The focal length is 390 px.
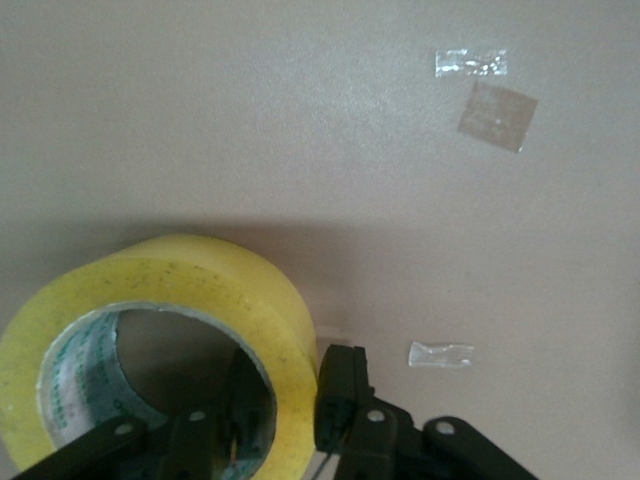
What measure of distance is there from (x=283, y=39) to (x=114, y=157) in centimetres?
8.6

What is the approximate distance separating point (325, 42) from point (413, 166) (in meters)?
0.063

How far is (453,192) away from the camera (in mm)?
172

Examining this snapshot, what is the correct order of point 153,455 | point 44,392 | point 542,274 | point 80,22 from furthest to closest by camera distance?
point 542,274
point 80,22
point 44,392
point 153,455

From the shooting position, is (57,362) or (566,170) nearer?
(57,362)

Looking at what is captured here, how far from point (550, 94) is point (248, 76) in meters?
0.128

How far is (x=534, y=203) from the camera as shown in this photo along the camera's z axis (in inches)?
6.83

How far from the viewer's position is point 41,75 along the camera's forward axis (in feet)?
0.526

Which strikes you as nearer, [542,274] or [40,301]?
[40,301]

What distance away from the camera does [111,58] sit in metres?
0.160

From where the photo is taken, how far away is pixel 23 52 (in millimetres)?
159

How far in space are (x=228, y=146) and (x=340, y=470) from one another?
0.129 metres

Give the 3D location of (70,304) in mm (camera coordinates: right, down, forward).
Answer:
(-76, 20, 120)

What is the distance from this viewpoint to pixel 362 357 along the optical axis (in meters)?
0.139

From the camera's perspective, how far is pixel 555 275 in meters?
0.179

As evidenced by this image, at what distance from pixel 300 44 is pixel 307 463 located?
0.523ft

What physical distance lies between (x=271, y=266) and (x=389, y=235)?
0.175 feet

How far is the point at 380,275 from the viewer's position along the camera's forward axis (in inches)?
6.96

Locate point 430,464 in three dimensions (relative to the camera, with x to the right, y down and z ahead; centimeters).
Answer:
(2.8, 5.6, 9.7)

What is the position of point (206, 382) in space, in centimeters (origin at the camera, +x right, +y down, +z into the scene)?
(-5.3, 6.6, 18.2)

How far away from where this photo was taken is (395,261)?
0.577 feet

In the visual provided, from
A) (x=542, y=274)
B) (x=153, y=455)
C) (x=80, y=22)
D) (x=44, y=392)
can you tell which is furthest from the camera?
(x=542, y=274)

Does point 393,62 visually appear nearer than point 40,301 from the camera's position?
No
